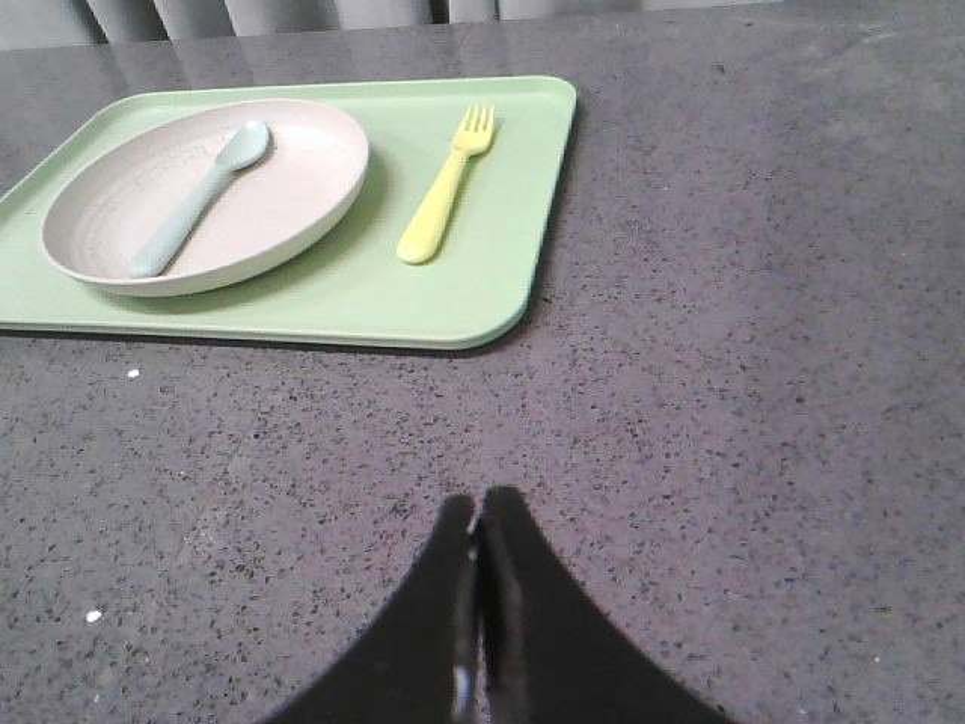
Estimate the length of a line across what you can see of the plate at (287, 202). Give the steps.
True size ≈ 19.1 cm
Opposite edges: (45, 254), (368, 147)
Size in the image = √((368 - 45)² + (254 - 147)²) = 340 px
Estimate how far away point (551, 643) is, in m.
0.073
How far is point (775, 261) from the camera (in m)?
0.365
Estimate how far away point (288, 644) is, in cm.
25.9
